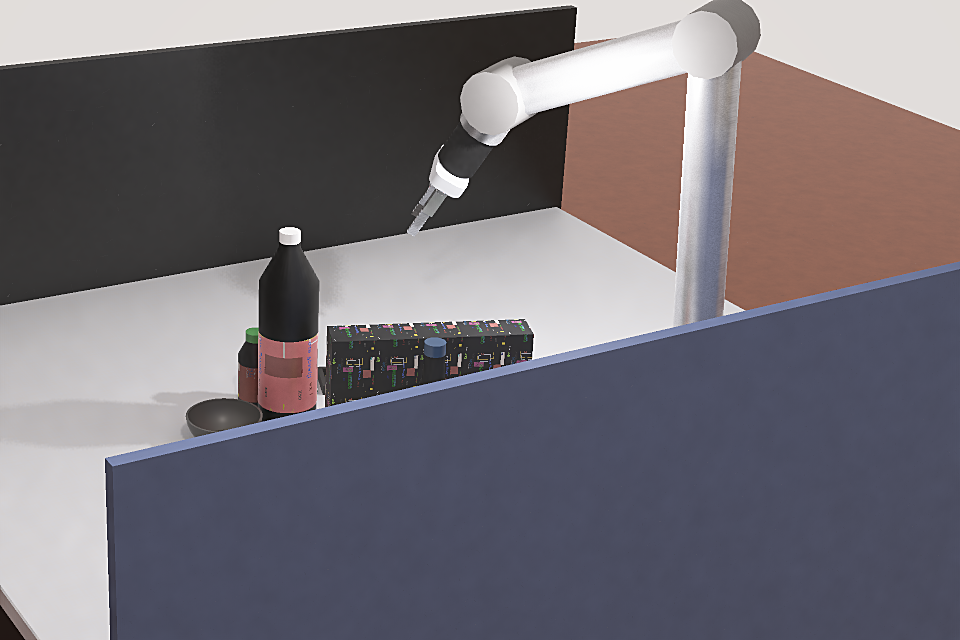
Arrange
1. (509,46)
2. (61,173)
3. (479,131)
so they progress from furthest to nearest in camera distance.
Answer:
(509,46) > (61,173) > (479,131)

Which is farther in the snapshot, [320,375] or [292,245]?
[320,375]

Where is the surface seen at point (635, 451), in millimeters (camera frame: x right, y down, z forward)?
(192, 162, 2222)

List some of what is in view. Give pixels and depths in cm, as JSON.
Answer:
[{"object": "bowl", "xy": [221, 415], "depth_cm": 268.6}]

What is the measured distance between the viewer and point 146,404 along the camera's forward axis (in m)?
2.750

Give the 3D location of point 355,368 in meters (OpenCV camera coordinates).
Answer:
(-0.177, 0.069, 2.571)

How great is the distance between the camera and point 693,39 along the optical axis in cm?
252.7

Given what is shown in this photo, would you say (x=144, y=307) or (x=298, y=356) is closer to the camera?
(x=298, y=356)

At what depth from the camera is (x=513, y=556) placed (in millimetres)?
2171

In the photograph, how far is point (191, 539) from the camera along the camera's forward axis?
1.895m

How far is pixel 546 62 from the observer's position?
2676mm

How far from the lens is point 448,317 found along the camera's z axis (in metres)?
3.118

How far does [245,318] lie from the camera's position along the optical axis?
10.055ft

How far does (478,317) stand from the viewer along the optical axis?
312.5 cm

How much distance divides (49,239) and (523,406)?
4.162 feet

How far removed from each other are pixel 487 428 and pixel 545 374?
93 millimetres

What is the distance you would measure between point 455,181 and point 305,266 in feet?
1.047

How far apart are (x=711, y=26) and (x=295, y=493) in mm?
969
